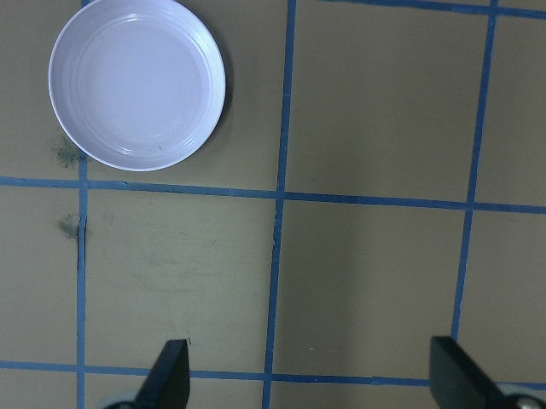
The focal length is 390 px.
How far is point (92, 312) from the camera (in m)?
0.498
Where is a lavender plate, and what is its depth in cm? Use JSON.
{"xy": [136, 81], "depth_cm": 46.7}
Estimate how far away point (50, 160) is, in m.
0.477
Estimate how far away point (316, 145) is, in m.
0.485
